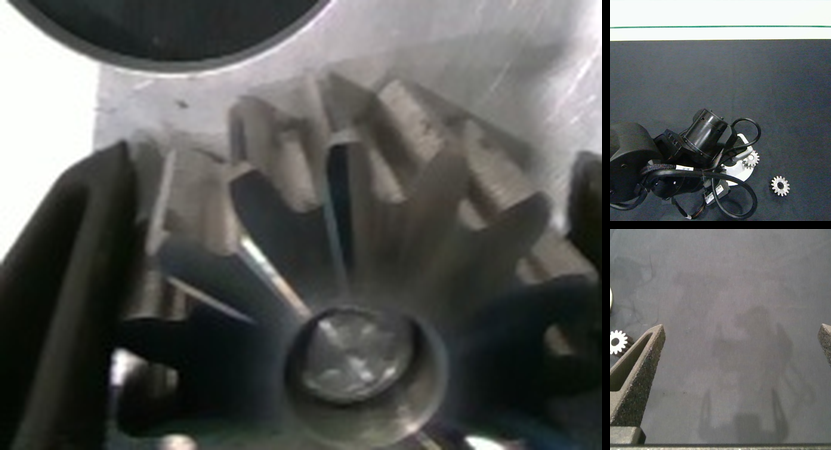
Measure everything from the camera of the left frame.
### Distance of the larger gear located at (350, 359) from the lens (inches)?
4.1 in

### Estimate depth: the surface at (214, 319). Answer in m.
0.100 m

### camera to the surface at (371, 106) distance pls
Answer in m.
0.121 m

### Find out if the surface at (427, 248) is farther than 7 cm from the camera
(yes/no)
yes

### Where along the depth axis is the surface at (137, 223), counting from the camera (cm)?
11.6 cm

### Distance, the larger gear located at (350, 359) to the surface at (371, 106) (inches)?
1.3 in

